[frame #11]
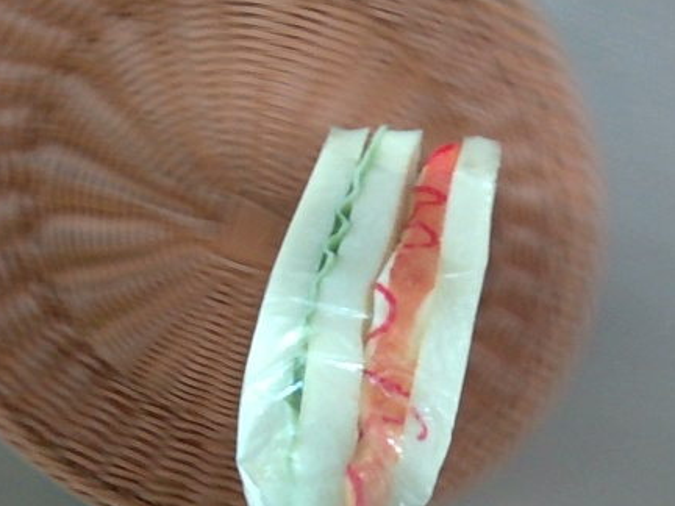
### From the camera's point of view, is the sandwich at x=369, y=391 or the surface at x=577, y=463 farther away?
The surface at x=577, y=463.

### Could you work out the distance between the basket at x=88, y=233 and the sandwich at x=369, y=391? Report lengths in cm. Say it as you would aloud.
Twenty-three centimetres.

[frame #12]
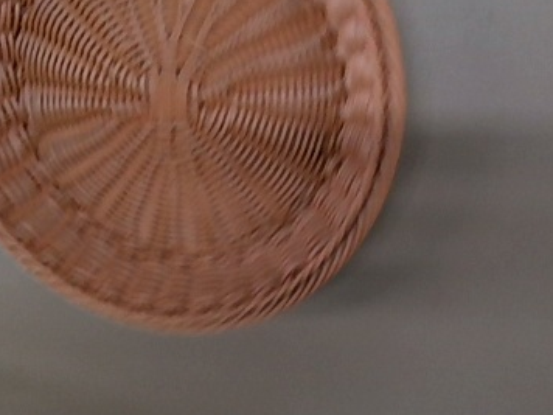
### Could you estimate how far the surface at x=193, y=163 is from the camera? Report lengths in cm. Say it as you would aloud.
Forty-one centimetres.

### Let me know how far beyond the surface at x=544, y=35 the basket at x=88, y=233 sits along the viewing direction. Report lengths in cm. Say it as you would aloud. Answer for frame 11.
Eight centimetres.

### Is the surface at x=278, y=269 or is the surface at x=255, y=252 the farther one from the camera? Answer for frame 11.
The surface at x=255, y=252.

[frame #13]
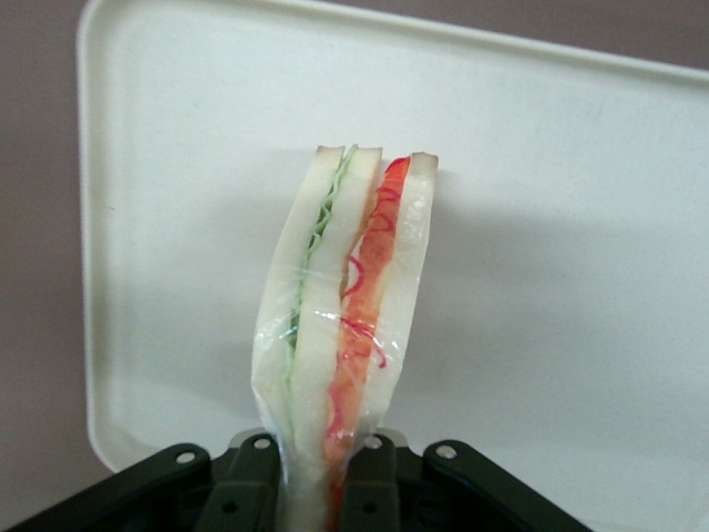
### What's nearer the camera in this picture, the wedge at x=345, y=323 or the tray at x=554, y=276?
The wedge.

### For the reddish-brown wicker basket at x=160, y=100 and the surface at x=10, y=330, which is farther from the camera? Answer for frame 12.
The surface at x=10, y=330.

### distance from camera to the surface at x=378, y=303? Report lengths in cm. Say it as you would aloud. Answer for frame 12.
Forty-three centimetres.

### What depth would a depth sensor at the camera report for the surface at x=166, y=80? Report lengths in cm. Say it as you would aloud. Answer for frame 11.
Twenty-eight centimetres.

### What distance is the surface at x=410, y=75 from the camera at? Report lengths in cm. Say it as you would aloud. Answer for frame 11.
Twenty-seven centimetres.

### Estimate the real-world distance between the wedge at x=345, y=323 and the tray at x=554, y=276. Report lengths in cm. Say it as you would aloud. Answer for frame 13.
Fourteen centimetres.

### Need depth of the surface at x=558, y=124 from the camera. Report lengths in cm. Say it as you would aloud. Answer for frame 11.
Twenty-two centimetres.

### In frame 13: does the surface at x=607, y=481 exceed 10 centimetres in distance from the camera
Yes.

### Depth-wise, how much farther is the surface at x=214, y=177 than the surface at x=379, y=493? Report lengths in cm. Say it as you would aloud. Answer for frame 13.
Twelve centimetres.

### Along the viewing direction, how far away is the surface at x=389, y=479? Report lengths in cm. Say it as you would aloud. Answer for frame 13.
Ten centimetres.

